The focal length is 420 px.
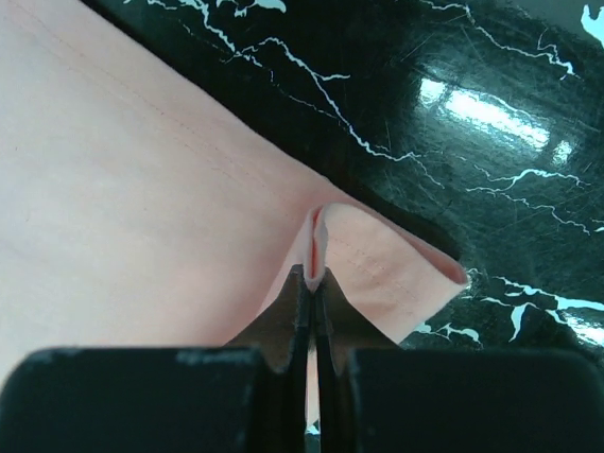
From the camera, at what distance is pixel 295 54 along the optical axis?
0.492 ft

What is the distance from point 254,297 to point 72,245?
94mm

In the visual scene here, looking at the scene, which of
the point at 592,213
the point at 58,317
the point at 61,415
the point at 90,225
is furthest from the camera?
the point at 58,317

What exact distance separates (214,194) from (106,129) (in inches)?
2.05

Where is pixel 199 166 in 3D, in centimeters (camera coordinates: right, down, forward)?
(-4.3, -2.5, 17.6)

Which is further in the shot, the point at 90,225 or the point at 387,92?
the point at 90,225

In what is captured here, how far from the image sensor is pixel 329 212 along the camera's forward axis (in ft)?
0.561

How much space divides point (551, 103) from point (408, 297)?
9.3 cm

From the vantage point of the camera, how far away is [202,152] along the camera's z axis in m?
0.173

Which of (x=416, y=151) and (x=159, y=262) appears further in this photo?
(x=159, y=262)

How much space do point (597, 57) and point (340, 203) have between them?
103 millimetres

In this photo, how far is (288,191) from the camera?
0.175 meters

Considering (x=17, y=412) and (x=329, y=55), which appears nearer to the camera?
(x=17, y=412)

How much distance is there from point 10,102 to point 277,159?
0.116 metres

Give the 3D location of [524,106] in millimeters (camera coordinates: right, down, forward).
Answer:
(80, -43, 146)

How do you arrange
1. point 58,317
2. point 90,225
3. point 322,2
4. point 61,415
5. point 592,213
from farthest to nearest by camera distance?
point 58,317 > point 90,225 > point 592,213 > point 322,2 > point 61,415

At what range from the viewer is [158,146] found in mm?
176

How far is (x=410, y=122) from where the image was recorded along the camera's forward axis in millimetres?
155

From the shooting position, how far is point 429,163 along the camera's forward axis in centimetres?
16.1

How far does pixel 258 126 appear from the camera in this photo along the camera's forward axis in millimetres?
165

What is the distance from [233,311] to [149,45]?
0.128 metres

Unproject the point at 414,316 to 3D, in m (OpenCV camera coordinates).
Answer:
(0.050, 0.040, 0.182)

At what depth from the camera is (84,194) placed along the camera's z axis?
0.194m
